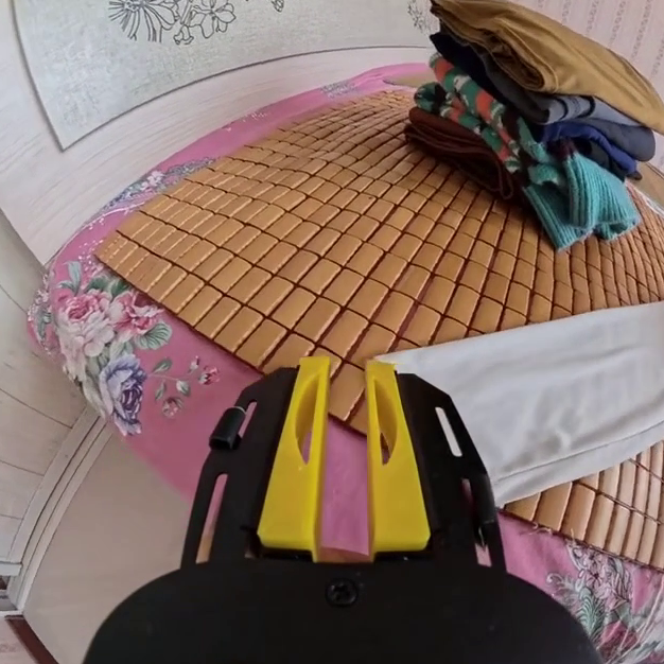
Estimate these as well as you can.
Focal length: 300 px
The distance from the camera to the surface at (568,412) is 0.162 metres.
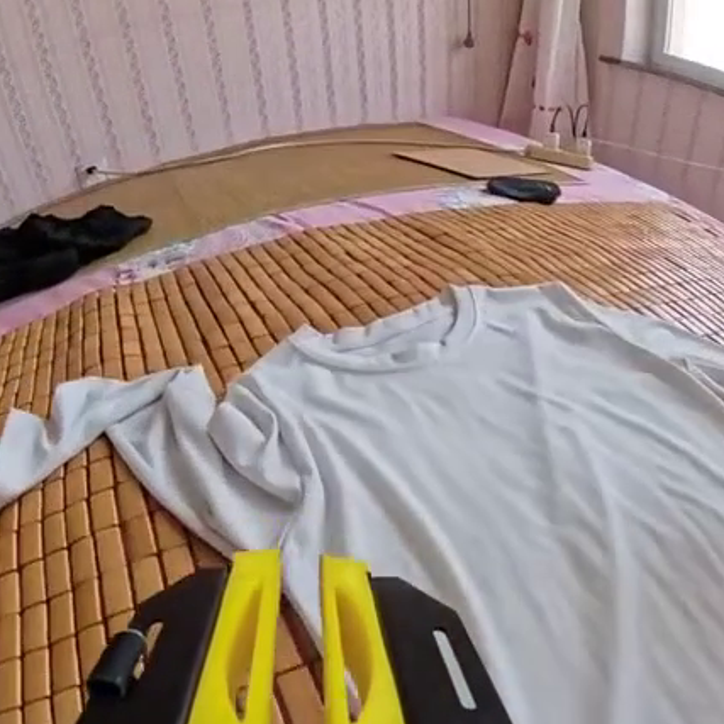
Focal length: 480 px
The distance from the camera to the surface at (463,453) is 0.429 metres.
